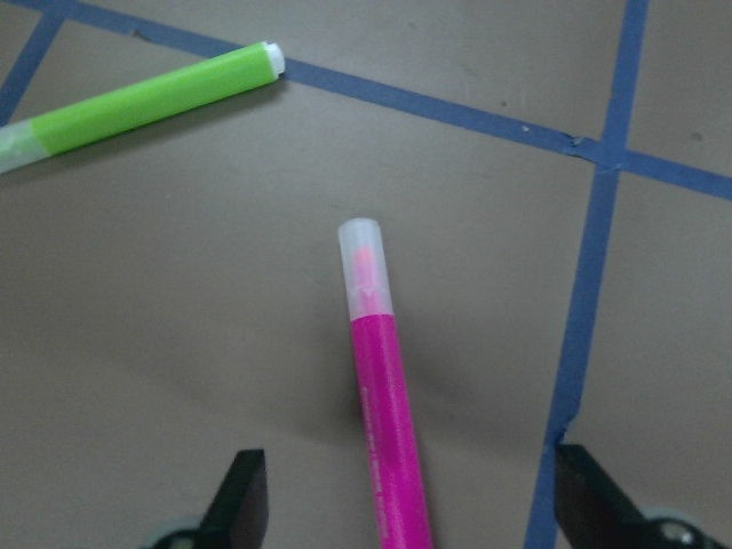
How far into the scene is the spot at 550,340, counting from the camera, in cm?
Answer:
19.1 cm.
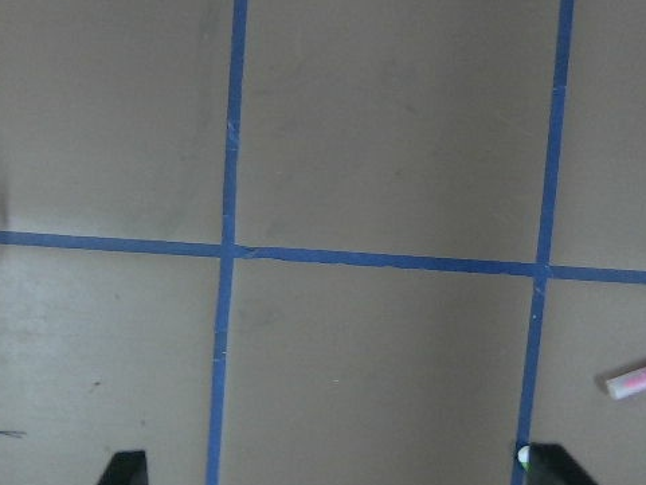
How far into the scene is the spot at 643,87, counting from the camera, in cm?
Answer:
47.1 cm.
